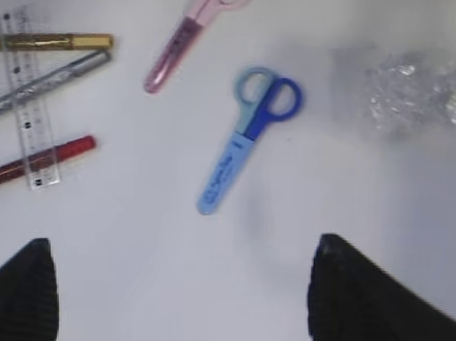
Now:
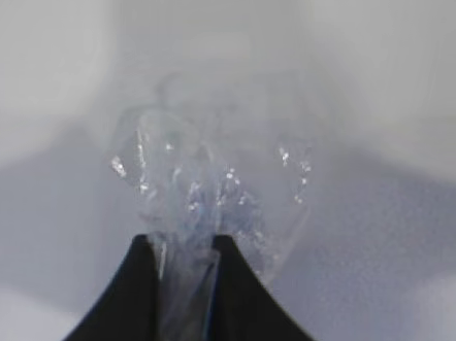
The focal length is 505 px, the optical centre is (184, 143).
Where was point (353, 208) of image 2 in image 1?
[454, 116]
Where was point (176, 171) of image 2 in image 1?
[393, 84]
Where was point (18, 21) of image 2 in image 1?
[353, 20]
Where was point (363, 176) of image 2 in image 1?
out of view
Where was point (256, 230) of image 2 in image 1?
[415, 113]
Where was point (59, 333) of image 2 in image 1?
[331, 126]
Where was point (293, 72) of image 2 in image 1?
[448, 64]
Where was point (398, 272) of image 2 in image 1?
out of view
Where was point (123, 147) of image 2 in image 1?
[376, 71]
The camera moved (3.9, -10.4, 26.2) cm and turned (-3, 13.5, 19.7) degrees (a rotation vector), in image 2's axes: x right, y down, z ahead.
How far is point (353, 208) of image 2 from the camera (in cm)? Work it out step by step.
Match in image 1: (454, 116)
Lens distortion: small
With the camera's turn undone = (454, 116) rotated by (3, -13.5, -19.7) degrees = (293, 30)
Parallax in y = 30 − 208 = -178 px
Pixels from centre = 30 − 143 = -113 px
Depth = (focal length × move down − pixels from centre × move ahead) / parallax = (505 × (-10.4) − (-113) × 26.2) / (-178) = (-5252 − (-2960.6)) / (-178) = -2291.4 / (-178) = 12.9 cm
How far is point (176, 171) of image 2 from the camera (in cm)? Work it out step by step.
Match in image 1: (393, 84)
Lens distortion: small
With the camera's turn undone = (393, 84) rotated by (3, -13.5, -19.7) degrees = (233, 17)
Parallax in y = 17 − 171 = -154 px
Pixels from centre = 17 − 143 = -126 px
Depth = (focal length × move down − pixels from centre × move ahead) / parallax = (505 × (-10.4) − (-126) × 26.2) / (-154) = (-5252 − (-3301.2)) / (-154) = -1950.8 / (-154) = 12.7 cm
